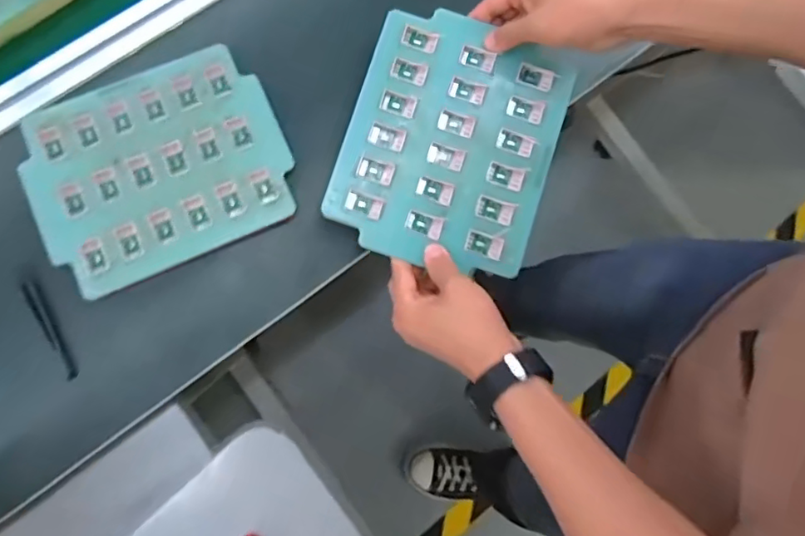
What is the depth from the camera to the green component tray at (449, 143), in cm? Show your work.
Edges: (489, 25), (410, 264)
Actual size across the line of sight ≈ 22.4 cm
Apparent size = √((489 − 410)² + (264 − 25)²) = 252 px
Focal length ≈ 570 px
Distance from the camera = focal length × actual size ÷ apparent size = 570 × 22.4 ÷ 252 = 50.7 cm
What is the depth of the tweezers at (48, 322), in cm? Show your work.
Edges: (25, 276), (74, 379)
Actual size across the line of sight ≈ 10.4 cm
Apparent size = √((74 − 25)² + (379 − 276)²) = 114 px
Distance from the camera = focal length × actual size ÷ apparent size = 570 × 10.4 ÷ 114 = 52.0 cm
